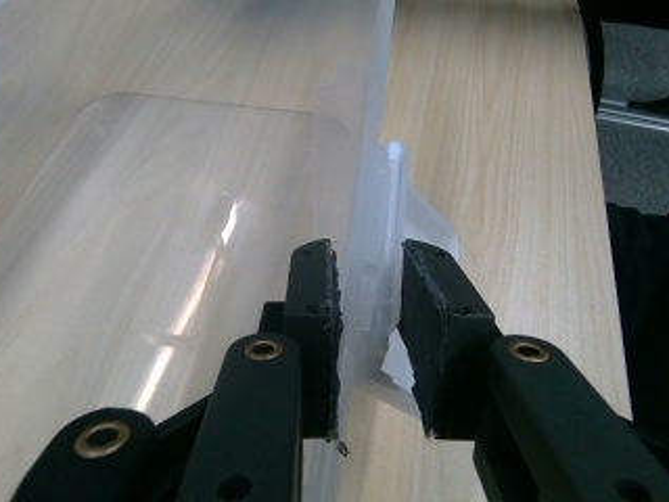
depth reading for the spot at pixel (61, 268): 21.7 centimetres
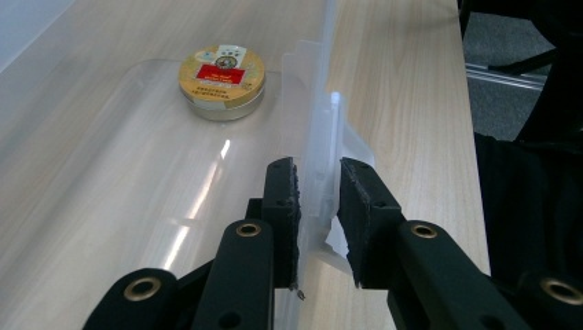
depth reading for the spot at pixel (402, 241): 7.0 centimetres
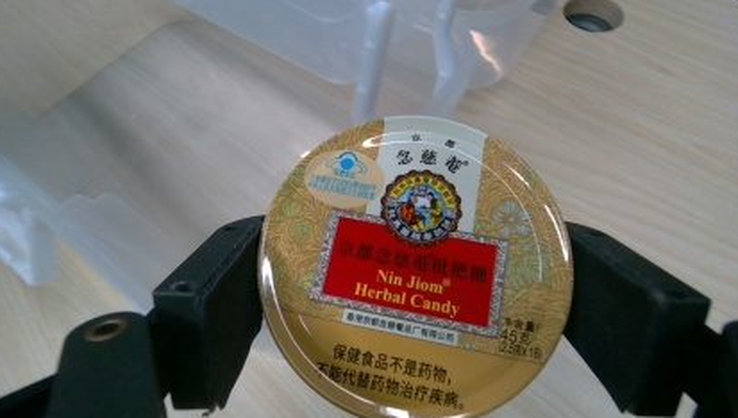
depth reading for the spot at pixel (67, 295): 24.8 centimetres
